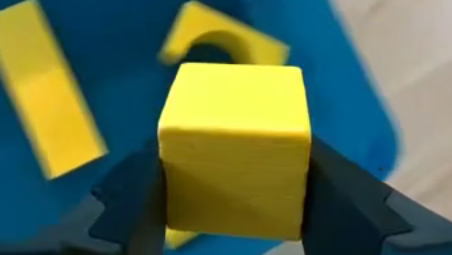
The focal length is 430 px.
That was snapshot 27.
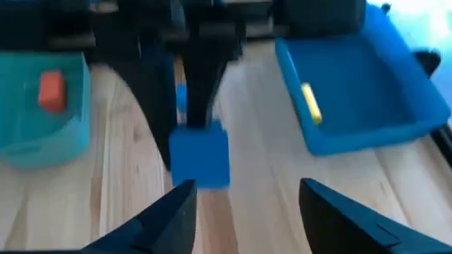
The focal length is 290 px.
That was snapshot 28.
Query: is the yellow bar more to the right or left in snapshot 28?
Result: right
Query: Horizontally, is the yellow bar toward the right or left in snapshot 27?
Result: left
